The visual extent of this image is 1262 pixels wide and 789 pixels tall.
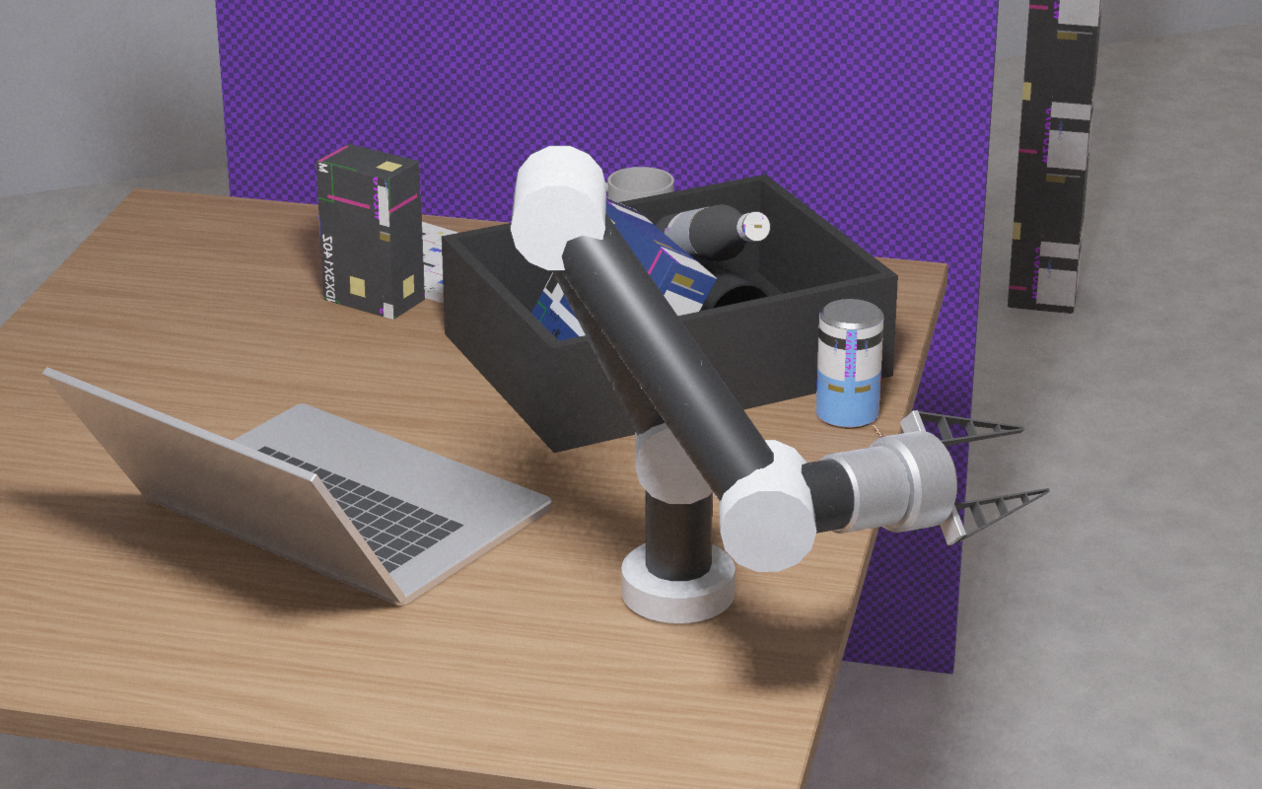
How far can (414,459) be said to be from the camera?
2.728m

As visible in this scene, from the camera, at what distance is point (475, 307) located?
2.892 m

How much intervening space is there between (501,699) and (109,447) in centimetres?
49.9

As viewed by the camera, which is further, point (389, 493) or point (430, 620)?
point (389, 493)

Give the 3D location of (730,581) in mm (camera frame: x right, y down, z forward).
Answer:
(91, 172, 2487)

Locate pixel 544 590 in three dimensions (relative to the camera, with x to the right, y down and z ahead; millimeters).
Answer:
(-81, 183, 2530)

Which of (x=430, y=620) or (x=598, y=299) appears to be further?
(x=430, y=620)

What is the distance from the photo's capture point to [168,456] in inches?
99.00

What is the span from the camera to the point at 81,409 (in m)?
2.545

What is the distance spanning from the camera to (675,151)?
3.553 metres

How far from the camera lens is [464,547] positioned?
2.575m

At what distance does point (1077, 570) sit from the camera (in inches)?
160.58

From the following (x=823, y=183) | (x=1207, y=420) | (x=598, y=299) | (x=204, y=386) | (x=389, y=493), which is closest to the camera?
(x=598, y=299)

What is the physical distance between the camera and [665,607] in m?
2.467

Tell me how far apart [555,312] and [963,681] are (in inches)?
45.79

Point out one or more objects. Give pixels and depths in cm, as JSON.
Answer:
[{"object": "bottle", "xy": [714, 232], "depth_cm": 288.0}, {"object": "can", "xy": [849, 363], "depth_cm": 276.9}]

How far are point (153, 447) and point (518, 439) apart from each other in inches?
16.80

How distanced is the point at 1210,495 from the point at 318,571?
2.108m
